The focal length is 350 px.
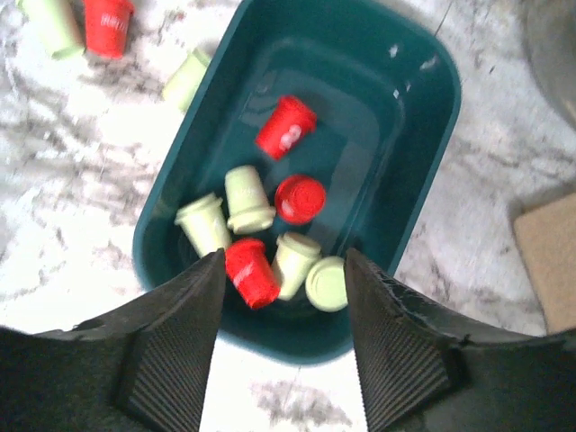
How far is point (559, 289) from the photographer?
29.8 cm

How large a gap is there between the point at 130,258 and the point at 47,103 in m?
0.137

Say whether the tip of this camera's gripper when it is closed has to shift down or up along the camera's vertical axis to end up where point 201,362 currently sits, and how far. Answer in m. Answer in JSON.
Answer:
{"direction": "down", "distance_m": 0.028}

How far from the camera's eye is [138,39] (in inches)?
11.03

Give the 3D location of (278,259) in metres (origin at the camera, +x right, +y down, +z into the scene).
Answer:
(-0.008, 0.031, 0.263)

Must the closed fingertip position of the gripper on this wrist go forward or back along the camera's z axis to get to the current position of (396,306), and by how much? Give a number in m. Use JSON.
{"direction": "back", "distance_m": 0.062}

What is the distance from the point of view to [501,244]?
1.034 ft

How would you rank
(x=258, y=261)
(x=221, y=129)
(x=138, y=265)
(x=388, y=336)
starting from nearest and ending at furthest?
1. (x=388, y=336)
2. (x=138, y=265)
3. (x=258, y=261)
4. (x=221, y=129)

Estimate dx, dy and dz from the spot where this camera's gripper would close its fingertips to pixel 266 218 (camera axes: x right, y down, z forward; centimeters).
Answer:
(-1.1, -1.8, 10.8)

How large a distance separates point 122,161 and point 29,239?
9.3cm

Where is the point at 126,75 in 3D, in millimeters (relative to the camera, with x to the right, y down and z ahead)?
(-130, -114, 279)

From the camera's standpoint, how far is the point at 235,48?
23.7cm

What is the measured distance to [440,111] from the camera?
25.4 cm

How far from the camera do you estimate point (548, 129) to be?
32.1 cm

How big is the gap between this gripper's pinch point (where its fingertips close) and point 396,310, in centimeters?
7.1

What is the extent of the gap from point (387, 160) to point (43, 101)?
278 mm

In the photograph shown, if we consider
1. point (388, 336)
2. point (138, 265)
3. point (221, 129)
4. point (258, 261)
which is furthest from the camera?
point (221, 129)

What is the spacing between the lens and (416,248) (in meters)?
0.306

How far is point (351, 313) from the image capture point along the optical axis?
0.138 metres

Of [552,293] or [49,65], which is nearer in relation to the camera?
[49,65]

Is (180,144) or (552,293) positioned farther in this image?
(552,293)

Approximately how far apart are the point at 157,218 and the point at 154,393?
0.169 metres

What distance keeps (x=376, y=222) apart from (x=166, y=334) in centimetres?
22.4

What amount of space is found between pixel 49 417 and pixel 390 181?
0.897 ft

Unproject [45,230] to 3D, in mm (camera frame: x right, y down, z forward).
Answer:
(-190, 10, 271)

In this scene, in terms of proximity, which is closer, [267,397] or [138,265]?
[138,265]

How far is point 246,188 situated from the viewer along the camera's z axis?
260 mm
